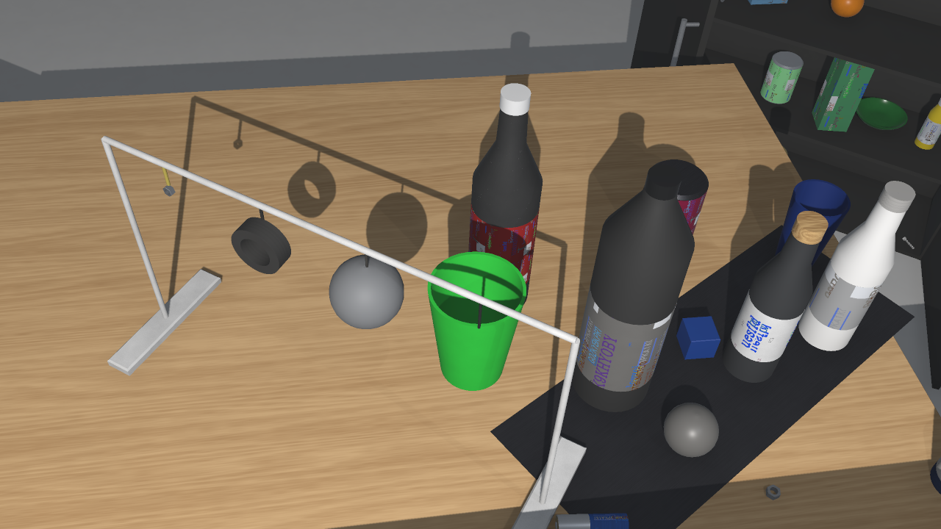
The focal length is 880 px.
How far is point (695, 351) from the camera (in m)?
1.015
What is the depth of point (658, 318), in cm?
85.8
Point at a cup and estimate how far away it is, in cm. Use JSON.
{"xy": [466, 342], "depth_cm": 76.1}
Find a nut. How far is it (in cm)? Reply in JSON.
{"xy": [772, 495], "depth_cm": 90.4}
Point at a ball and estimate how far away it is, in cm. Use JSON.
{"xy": [366, 292], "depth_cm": 75.0}
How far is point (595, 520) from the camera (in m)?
0.863
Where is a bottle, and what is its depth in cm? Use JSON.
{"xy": [507, 188], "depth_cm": 91.6}
